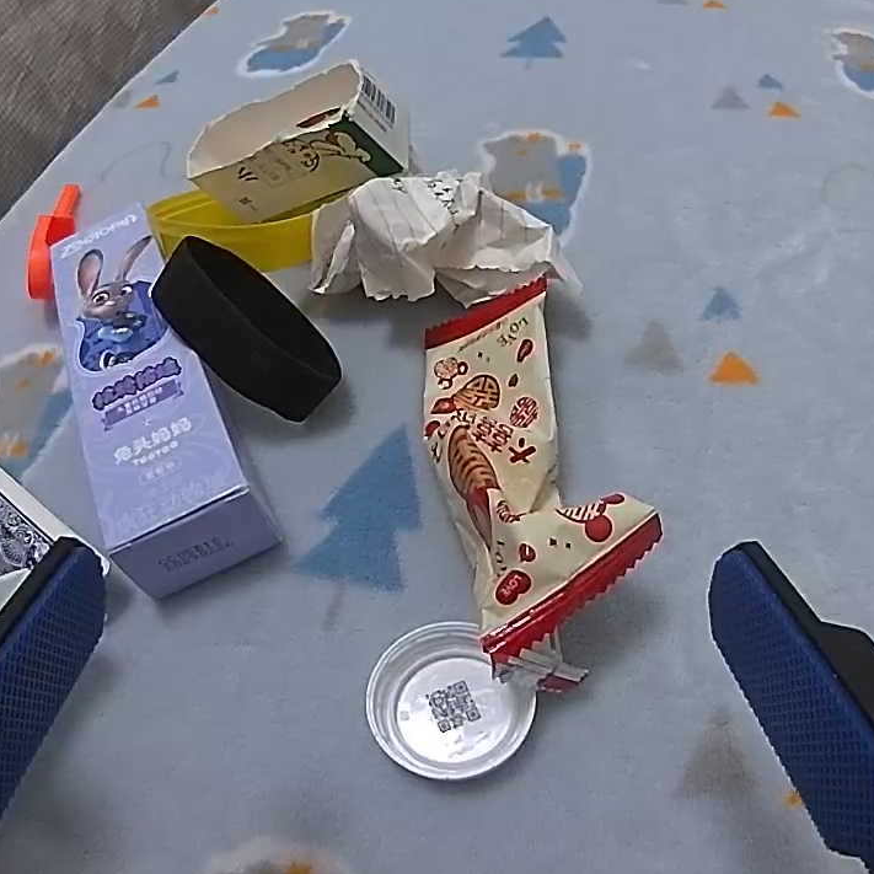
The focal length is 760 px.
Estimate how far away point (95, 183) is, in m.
0.358
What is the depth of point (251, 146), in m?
0.266
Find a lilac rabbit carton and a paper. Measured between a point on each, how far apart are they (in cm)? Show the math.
Lilac rabbit carton: at (178, 508), depth ≈ 18.5 cm
Paper: at (405, 236), depth ≈ 23.0 cm
Offset across the image ≈ 9.5 cm
Depth offset = 23.0 - 18.5 = 4.5 cm
Straight-line distance = √(offset across the image² + depth offset²) = √(9.5² + 4.5²) = 10.5 cm
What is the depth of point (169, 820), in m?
0.157
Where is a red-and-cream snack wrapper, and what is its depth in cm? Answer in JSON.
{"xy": [541, 557], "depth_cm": 15.3}
